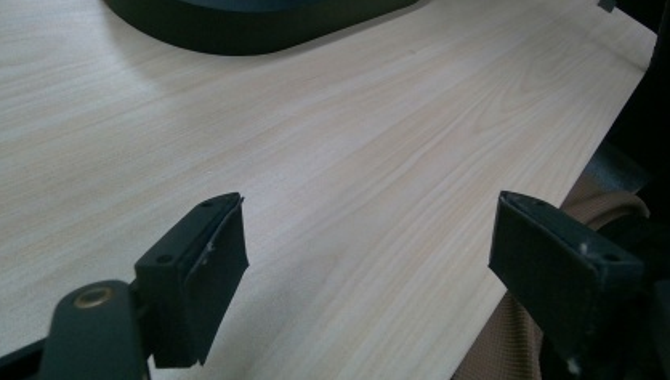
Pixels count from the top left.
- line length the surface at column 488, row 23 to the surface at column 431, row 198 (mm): 234
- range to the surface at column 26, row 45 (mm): 174
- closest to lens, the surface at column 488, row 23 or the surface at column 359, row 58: surface at column 359, row 58
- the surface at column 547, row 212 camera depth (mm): 83
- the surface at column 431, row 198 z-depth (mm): 195
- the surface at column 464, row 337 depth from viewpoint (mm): 157
